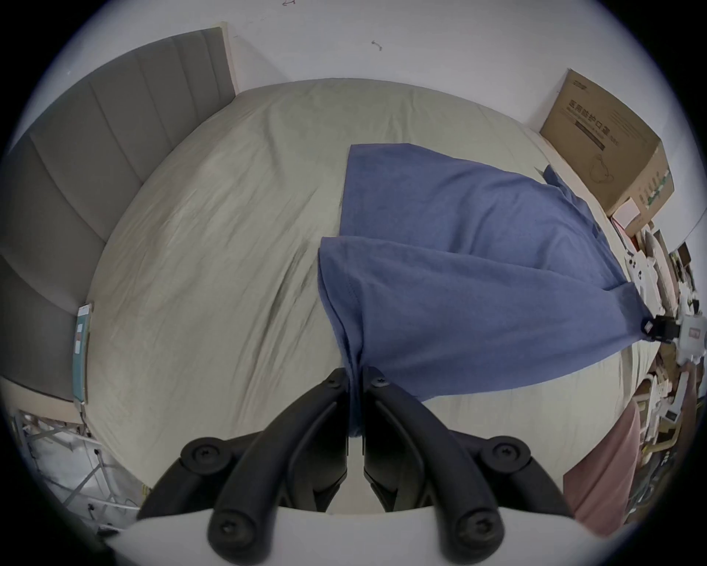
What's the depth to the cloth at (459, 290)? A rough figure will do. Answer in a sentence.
Relative to the camera, the cloth at (459, 290) sits at a depth of 6 in.

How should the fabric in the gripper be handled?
Hold it by the edge and move it slowly so it folds without bunching up.

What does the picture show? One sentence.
A black gripper holds the edge of a partly folded blue cloth on a bed with a pale greenish sheet, with a grey padded headboard on the left and a cardboard box and clutter on the right.

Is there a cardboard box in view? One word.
Yes

